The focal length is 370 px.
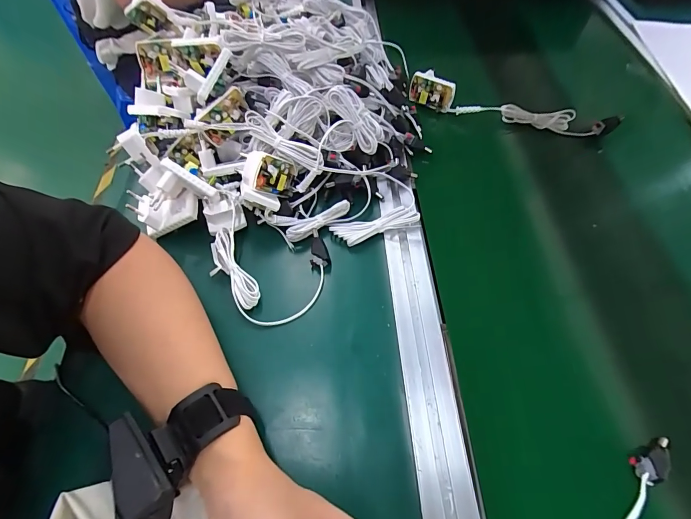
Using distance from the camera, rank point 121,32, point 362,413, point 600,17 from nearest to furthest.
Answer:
point 362,413 < point 600,17 < point 121,32

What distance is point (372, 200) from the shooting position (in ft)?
1.387

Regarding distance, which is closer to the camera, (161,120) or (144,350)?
(144,350)

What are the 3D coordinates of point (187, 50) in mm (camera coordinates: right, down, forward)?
(-174, -229, 405)

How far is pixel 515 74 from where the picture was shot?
84.2 centimetres

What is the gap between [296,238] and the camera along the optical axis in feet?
1.269

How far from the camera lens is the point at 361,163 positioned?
415 mm

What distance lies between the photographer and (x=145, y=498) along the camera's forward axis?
213mm

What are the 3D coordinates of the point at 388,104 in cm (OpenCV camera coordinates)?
(5.4, -19.8, 47.1)

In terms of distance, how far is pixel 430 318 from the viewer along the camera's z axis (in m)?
0.347

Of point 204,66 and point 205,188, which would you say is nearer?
point 205,188

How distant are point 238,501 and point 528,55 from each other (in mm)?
954

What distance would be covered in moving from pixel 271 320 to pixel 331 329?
56mm

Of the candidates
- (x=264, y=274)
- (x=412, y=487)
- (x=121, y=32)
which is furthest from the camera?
(x=121, y=32)

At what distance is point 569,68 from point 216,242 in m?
0.880

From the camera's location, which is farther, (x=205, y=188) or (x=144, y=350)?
(x=205, y=188)

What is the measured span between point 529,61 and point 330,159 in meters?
0.679

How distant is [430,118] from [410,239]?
8.75 inches

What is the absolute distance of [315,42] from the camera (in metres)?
0.413

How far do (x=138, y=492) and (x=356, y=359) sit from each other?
17.8 cm

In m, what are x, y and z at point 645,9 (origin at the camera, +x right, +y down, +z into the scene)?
(0.581, -0.483, 0.715)

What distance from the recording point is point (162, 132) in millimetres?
376

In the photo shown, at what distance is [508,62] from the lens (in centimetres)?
81.8
